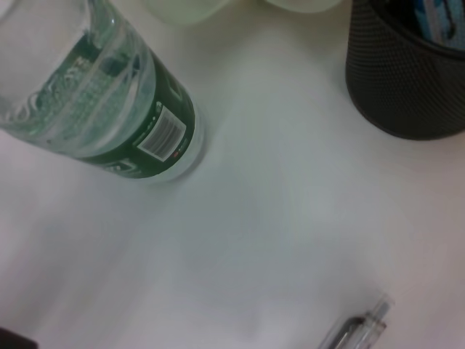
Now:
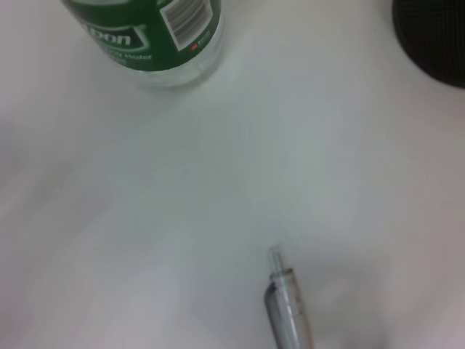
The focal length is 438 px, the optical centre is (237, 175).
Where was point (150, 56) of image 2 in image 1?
[140, 171]
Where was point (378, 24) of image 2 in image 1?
[335, 95]
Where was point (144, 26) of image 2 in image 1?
[127, 158]
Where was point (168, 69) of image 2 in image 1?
[159, 174]
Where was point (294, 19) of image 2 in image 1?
[262, 103]
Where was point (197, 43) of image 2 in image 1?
[178, 150]
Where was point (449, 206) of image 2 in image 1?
[424, 250]
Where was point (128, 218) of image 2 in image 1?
[148, 299]
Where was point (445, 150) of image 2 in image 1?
[413, 199]
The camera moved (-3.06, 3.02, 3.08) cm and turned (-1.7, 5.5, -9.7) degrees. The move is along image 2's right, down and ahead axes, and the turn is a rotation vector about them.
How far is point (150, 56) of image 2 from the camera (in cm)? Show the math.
Same point in image 1: (140, 171)
Lens distortion: small
Corrected for the turn = (140, 171) rotated by (1.7, -5.5, 9.7) degrees = (98, 137)
Shift in y = 137 - 56 = 81 px
Pixels from centre = 137 - 175 = -38 px
Depth = (focal length * move down - pixels from centre * move ahead) / shift = (438 * 3.02 - (-38) * 3.08) / 81 = (1322.76 - (-117.04)) / 81 = 1439.8 / 81 = 17.8 cm
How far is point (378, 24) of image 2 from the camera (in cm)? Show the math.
Same point in image 1: (335, 95)
Lens distortion: small
Corrected for the turn = (335, 95) rotated by (1.7, -5.5, 9.7) degrees = (305, 97)
Shift in x = 305 - 378 = -73 px
Pixels from centre = 305 - 237 = 68 px
Depth = (focal length * move right - pixels from centre * move ahead) / shift = (438 * (-3.06) - 68 * 3.08) / (-73) = (-1340.28 - 209.44) / (-73) = -1549.72 / (-73) = 21.2 cm
